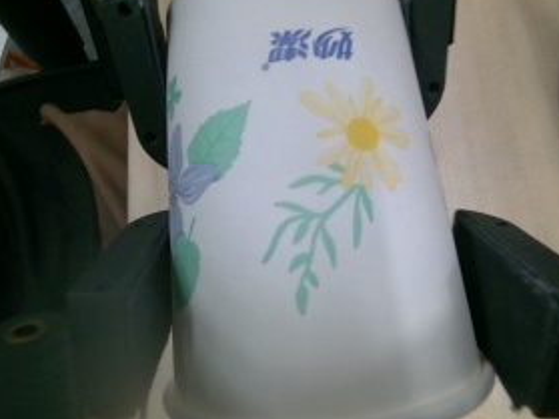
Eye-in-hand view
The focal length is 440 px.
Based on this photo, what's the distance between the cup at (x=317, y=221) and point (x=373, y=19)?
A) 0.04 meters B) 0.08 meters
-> A) 0.04 meters
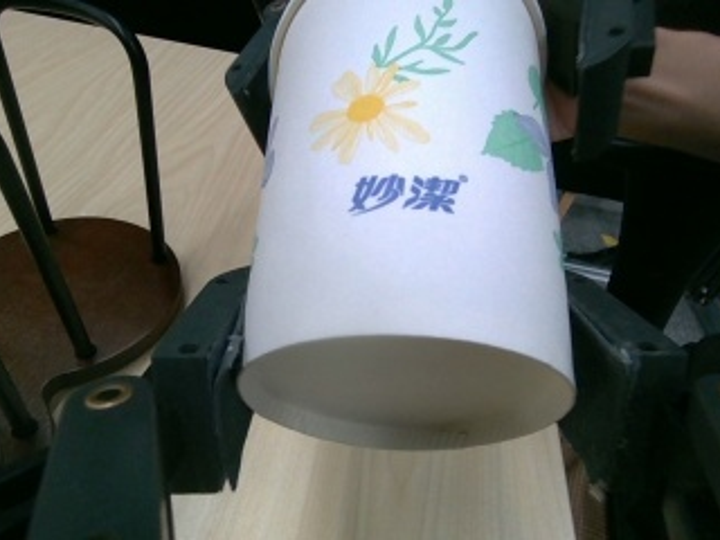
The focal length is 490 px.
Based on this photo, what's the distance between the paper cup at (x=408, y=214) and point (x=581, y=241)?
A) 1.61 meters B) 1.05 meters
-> A) 1.61 meters
